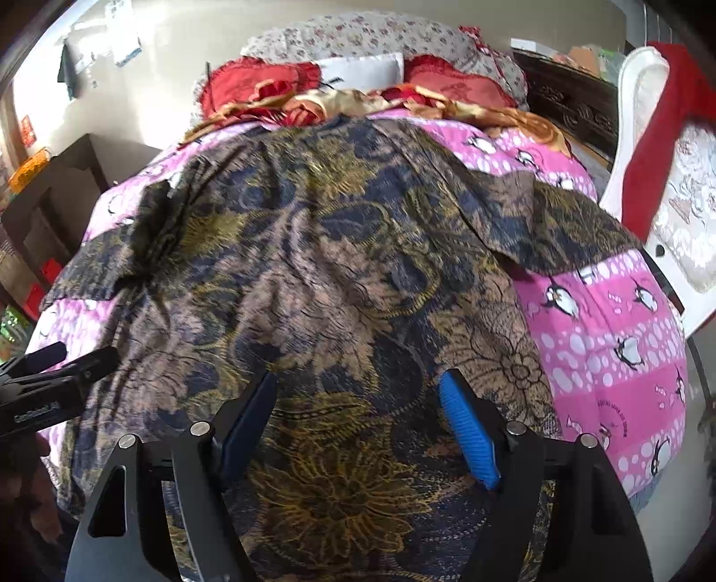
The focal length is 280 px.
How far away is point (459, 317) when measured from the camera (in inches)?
7.70

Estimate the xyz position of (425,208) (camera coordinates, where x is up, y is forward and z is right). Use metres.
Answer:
(0.095, 0.268, 0.069)

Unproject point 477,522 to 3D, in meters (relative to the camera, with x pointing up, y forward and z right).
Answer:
(-0.123, 0.105, 0.066)

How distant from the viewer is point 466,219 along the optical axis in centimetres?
26.4

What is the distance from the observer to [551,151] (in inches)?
15.74

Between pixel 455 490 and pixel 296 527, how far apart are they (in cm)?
9.3

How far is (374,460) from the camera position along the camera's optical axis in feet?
0.464

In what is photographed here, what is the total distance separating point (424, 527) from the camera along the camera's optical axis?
0.110 metres

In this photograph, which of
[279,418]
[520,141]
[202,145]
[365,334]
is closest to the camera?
[279,418]

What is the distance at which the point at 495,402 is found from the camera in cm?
15.2

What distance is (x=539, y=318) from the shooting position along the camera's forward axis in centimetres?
21.2

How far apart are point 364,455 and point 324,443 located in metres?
0.026

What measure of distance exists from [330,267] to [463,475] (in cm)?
18.6

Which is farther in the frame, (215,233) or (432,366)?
(215,233)

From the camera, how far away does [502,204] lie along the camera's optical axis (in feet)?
0.772

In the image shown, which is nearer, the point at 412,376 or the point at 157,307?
the point at 412,376

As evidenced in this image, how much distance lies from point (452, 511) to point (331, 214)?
0.896 ft
